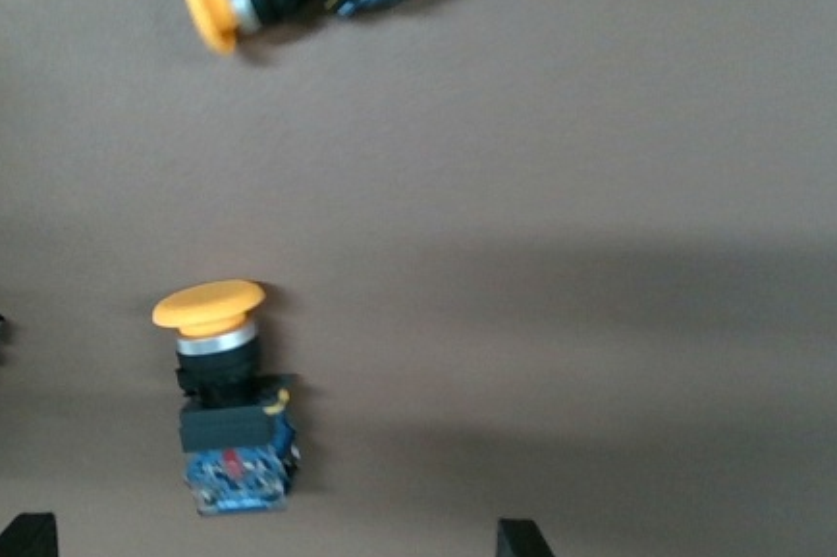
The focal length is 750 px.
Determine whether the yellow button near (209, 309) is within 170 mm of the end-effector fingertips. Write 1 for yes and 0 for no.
1
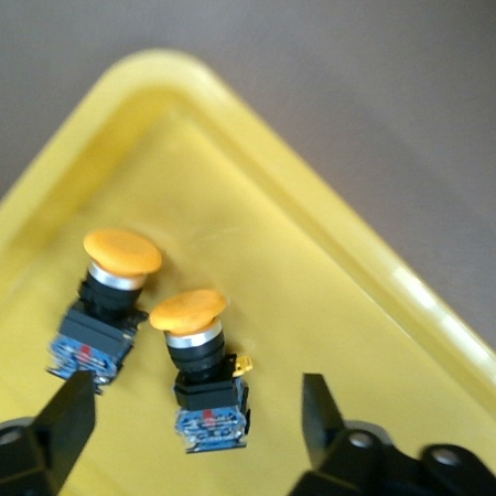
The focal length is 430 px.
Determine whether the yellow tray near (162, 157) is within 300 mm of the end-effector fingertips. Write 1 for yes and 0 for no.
1
